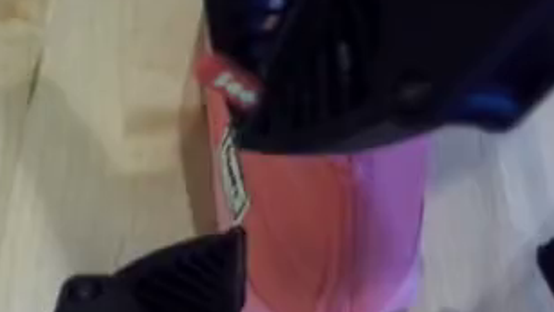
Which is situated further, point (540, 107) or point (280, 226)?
point (540, 107)

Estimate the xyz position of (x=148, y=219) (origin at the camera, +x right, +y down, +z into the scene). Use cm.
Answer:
(-5.6, 2.8, 28.6)

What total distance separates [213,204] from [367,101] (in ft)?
0.60

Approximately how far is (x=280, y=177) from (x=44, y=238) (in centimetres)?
11.6

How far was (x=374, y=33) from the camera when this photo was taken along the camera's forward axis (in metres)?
0.12

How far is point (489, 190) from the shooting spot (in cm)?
31.8

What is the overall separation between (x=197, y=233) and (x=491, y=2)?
207 millimetres

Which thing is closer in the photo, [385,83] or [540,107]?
[385,83]

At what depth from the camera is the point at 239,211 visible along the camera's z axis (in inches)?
9.72

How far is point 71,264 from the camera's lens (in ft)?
0.89

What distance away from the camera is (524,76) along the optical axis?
4.19 inches

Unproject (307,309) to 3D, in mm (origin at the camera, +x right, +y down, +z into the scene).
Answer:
(11, 57, 239)

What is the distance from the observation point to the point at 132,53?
334 mm

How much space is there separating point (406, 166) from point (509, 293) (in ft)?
0.33

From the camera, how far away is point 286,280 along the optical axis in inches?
9.39

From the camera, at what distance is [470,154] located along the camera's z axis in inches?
12.90

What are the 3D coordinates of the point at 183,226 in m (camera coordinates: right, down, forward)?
(-0.041, 0.031, 0.286)

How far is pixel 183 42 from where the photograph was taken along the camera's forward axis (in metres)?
0.34

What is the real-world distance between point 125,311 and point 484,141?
0.774ft

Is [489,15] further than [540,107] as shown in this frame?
No

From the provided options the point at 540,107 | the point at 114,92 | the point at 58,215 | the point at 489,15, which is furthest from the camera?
the point at 540,107

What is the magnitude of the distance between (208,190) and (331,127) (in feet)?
0.57

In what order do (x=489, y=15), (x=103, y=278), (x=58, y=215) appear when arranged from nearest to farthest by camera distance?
(x=489, y=15) < (x=103, y=278) < (x=58, y=215)
